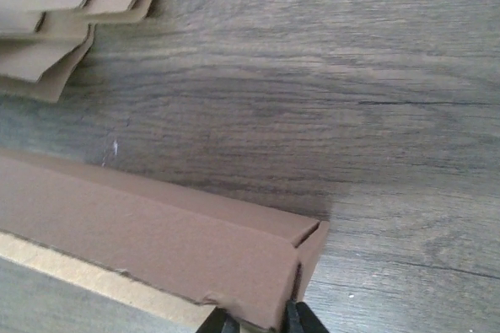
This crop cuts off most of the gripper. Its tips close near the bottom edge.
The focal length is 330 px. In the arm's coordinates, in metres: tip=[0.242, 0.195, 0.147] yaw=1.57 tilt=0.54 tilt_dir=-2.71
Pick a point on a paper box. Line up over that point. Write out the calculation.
Paper box: pixel (202, 248)
Where the gripper would land: (261, 321)
Gap right in the picture ≈ -0.027 m
Gap up in the picture ≈ 0.019 m
Picture right, in the arm's axes = (cos(yaw), sin(yaw)) = (cos(1.57), sin(1.57)) = (0.001, 1.000)
Picture up, in the arm's axes = (-sin(yaw), cos(yaw)) = (-1.000, 0.001)
Move = gap right · picture right + gap up · picture up = -0.027 · (0.001, 1.000) + 0.019 · (-1.000, 0.001) = (-0.019, -0.027) m
New position = tip + move = (0.242, 0.195) + (-0.019, -0.027) = (0.223, 0.168) m
Length of the move = √((-0.019)² + (-0.027)²) = 0.033 m
Lined up already (within 0.02 m)? 0.033 ≥ 0.02, so no
